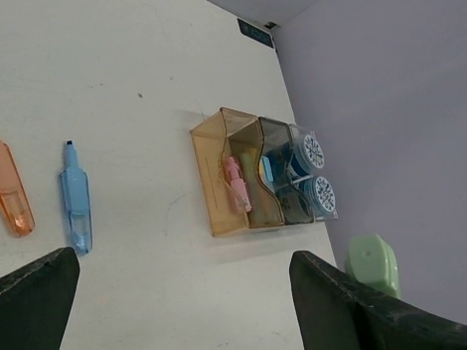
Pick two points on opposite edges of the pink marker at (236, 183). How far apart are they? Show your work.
Physical size ~ 8.6 cm
Endpoints: (230, 156), (244, 212)
Apparent size = sqrt((244 - 230)**2 + (212 - 156)**2) = 58 px
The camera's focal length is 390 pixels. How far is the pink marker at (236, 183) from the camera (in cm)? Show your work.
Depth = focal length * physical size / apparent size = 390 * 8.6 / 58 = 57.8 cm
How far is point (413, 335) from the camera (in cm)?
6.6
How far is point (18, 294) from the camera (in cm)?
10.3
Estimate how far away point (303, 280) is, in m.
0.132
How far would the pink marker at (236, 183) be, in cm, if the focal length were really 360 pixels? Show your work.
Depth = focal length * physical size / apparent size = 360 * 8.6 / 58 = 53.4 cm
